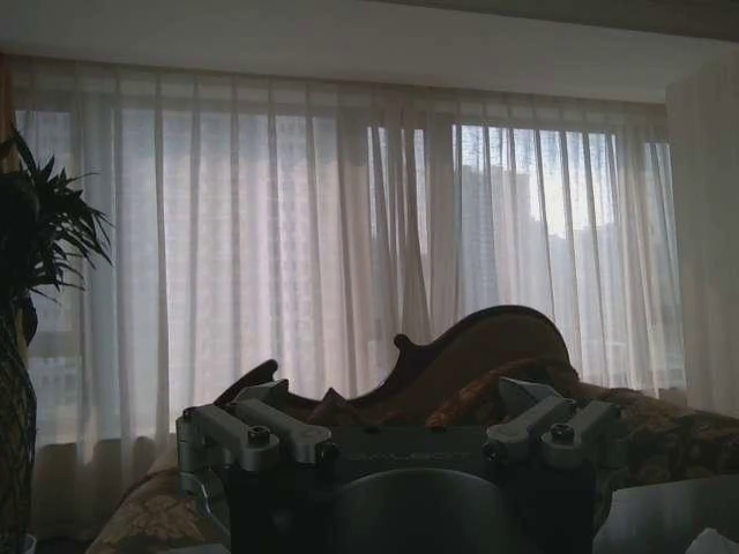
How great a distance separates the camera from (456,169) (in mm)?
2737

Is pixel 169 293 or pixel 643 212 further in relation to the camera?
pixel 643 212

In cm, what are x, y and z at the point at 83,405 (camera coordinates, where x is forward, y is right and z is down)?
(221.6, -142.0, 60.5)

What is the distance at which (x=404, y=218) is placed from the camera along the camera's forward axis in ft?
8.593

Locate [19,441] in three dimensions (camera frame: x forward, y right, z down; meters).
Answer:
(1.562, -1.226, 0.551)

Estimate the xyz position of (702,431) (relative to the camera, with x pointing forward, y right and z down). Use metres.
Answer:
(1.333, 0.977, 0.439)

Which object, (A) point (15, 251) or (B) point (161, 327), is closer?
(A) point (15, 251)

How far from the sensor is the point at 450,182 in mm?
2722

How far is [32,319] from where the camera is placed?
1683mm

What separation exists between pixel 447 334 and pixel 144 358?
151.1 centimetres

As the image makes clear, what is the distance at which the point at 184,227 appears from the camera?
7.712ft

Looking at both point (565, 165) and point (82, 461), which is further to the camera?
point (565, 165)

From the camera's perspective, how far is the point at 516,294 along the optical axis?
2.771m

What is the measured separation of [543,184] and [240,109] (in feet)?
6.108

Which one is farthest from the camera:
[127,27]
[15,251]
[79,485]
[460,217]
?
[460,217]

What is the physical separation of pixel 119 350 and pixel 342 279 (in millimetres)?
1185

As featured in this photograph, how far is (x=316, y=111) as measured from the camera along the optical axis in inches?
99.91

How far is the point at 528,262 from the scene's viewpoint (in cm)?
279.9

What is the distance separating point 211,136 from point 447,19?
132.8 cm

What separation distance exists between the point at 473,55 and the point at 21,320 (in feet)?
7.286

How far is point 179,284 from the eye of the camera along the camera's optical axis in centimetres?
233.3

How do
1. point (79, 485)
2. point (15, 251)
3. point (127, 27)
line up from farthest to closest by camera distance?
point (79, 485) → point (127, 27) → point (15, 251)

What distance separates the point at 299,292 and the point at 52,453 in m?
1.425
